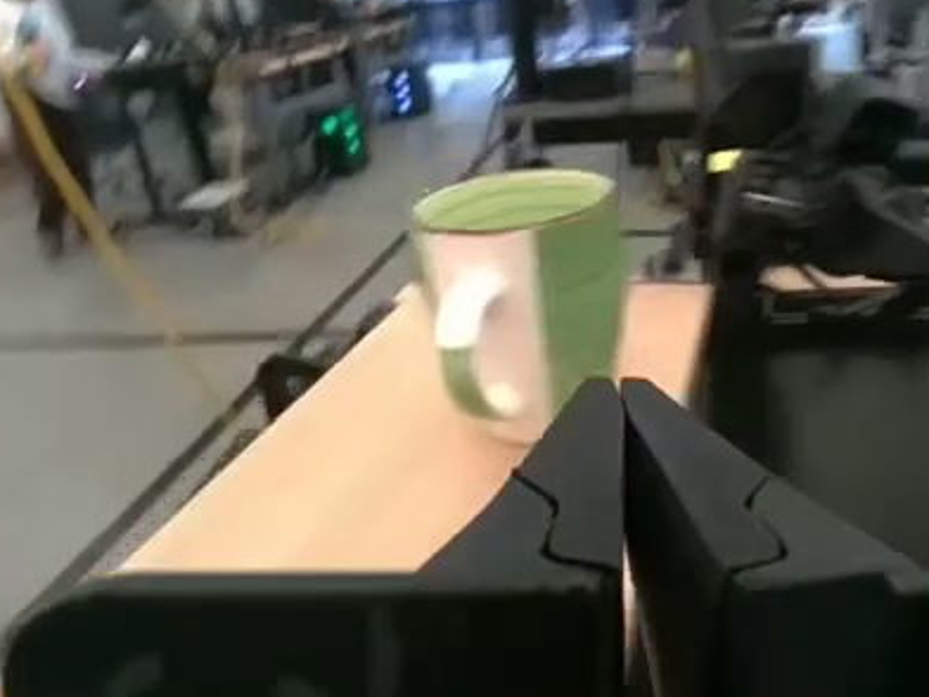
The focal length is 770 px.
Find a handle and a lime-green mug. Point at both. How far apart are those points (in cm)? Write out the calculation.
Handle: at (491, 399), depth ≈ 32.7 cm
Lime-green mug: at (520, 231), depth ≈ 30.0 cm
Gap in the image plane ≈ 7.1 cm
Depth gap = 32.7 - 30.0 = 2.7 cm
Distance = √(gap in the image plane² + depth gap²) = √(7.1² + 2.7²) = 7.6 cm
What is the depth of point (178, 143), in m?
4.610
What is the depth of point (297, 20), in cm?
535.8
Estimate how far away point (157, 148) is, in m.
4.542
